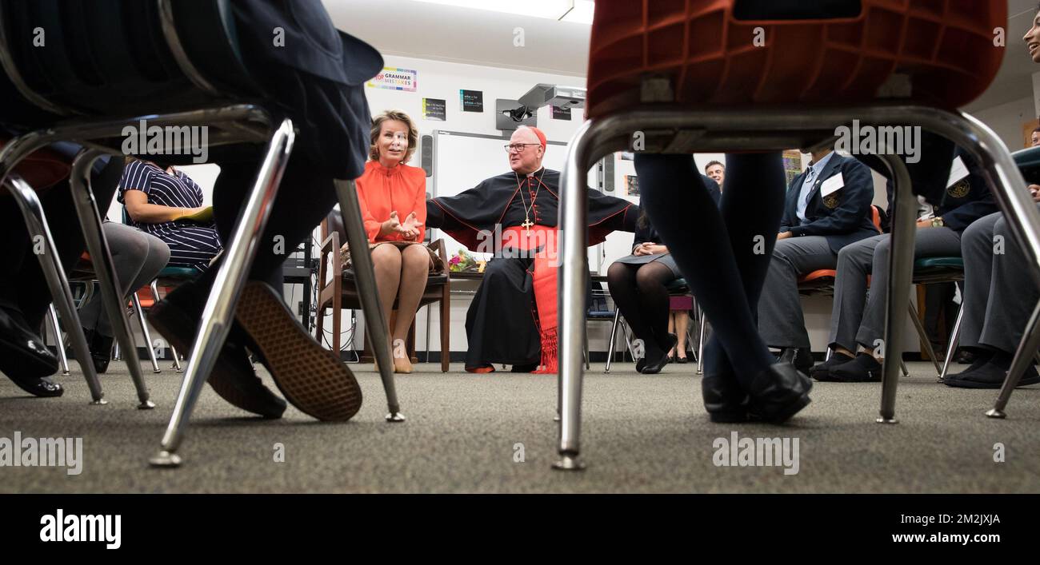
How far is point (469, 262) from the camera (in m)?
4.91
